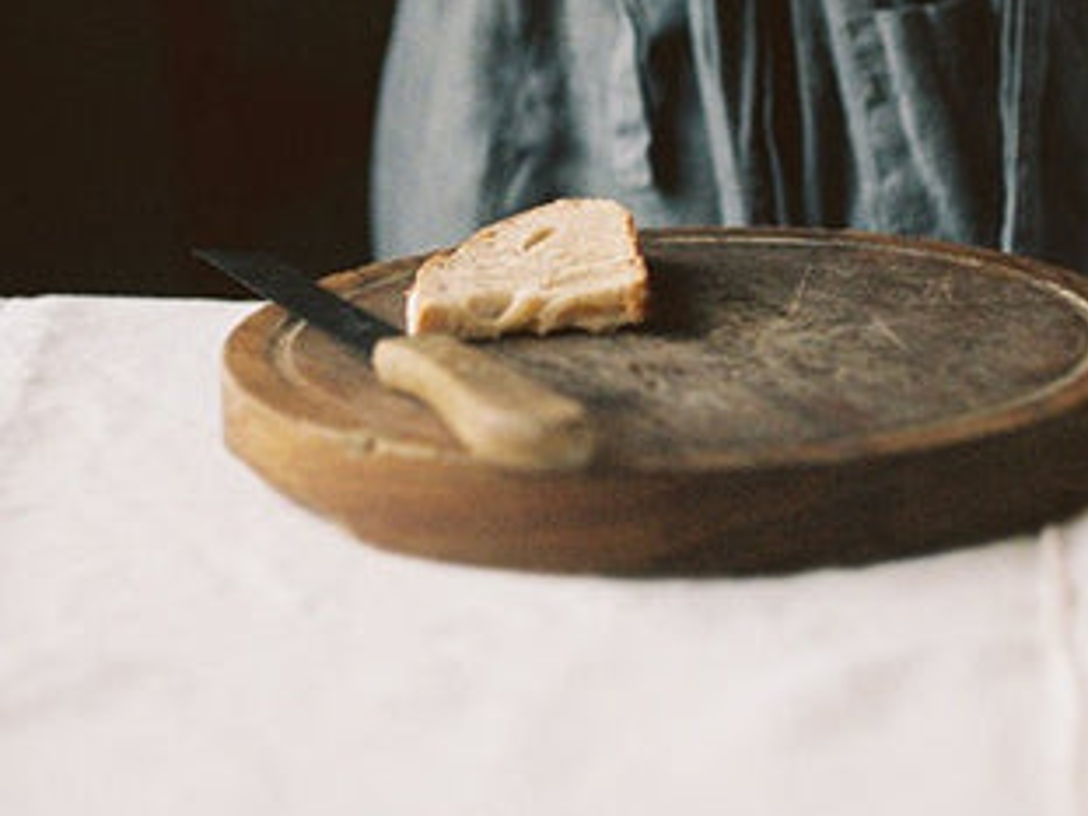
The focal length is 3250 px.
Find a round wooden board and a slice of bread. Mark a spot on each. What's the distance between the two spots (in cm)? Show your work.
Round wooden board: pixel (736, 411), depth ~ 117.5 cm
Slice of bread: pixel (537, 274), depth ~ 125.8 cm
Gap across the image ~ 8.7 cm
Depth gap = 125.8 - 117.5 = 8.3 cm
Straight-line distance = sqrt(gap across the image**2 + depth gap**2) = sqrt(8.7**2 + 8.3**2) = 12.0 cm
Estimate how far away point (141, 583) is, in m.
1.131
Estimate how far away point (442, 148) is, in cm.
169.6
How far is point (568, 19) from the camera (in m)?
1.659
